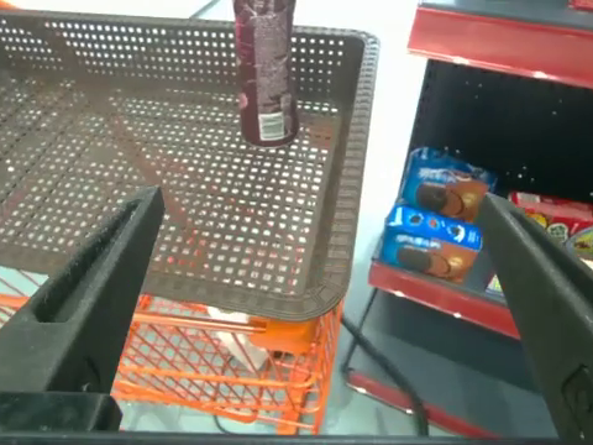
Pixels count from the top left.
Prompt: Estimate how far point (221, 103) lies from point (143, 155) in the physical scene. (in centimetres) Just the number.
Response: 11.5

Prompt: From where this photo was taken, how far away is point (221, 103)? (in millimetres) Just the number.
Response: 484

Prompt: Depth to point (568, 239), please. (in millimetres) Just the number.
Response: 653

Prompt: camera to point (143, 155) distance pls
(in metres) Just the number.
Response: 0.434

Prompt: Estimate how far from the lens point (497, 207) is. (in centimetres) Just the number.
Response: 11.7

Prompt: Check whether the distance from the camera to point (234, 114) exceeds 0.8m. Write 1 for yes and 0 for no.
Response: 0

